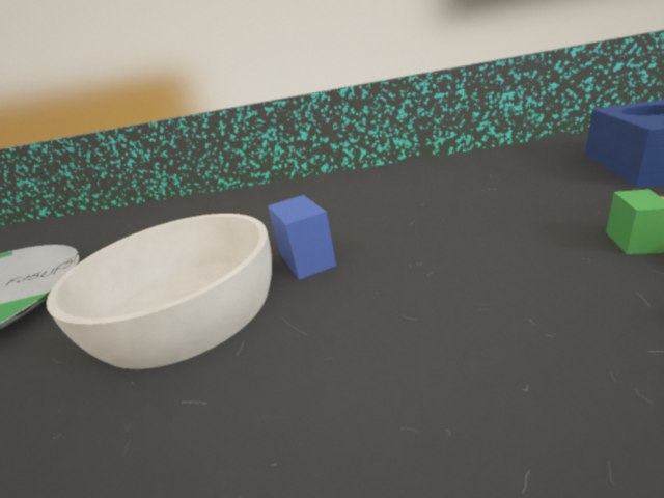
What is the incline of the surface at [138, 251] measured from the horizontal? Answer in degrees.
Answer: 84
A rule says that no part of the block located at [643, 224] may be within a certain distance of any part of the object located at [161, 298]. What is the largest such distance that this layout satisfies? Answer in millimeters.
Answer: 238
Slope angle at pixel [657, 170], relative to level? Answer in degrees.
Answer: 90
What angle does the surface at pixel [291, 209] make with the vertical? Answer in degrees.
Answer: 90
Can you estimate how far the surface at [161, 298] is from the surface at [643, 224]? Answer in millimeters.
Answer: 341
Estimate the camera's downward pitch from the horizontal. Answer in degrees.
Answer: 27
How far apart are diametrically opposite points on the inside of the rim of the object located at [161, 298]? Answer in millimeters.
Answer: 135
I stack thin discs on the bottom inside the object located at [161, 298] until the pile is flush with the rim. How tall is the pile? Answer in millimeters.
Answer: 41
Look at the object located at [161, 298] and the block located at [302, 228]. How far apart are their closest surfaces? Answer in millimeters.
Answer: 12
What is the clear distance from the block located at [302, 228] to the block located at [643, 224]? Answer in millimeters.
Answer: 199
